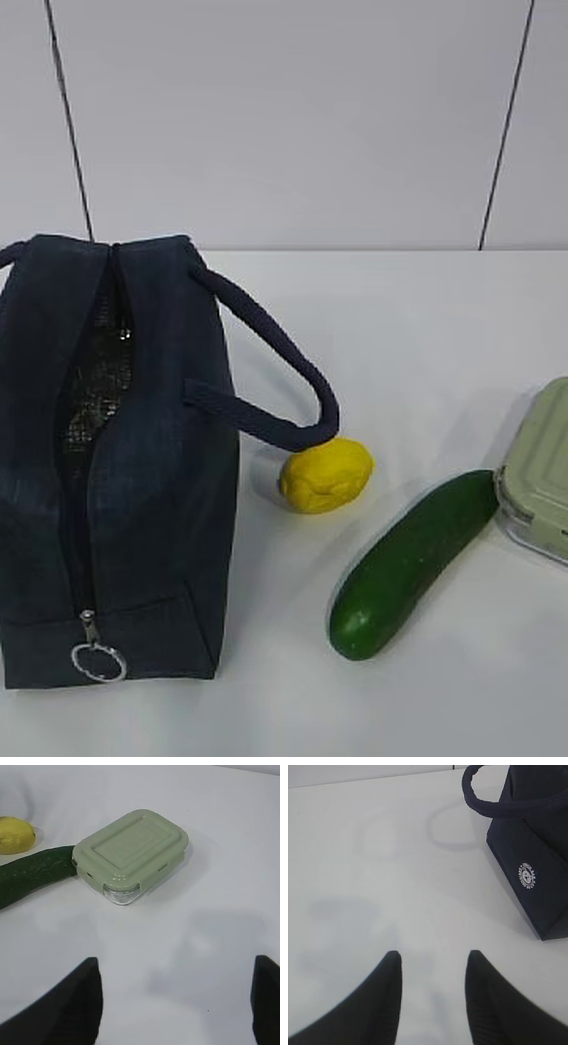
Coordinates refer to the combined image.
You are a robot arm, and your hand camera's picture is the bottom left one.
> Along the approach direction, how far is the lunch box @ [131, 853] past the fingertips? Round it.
Roughly 29 cm.
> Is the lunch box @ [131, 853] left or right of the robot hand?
From what I can see, left.
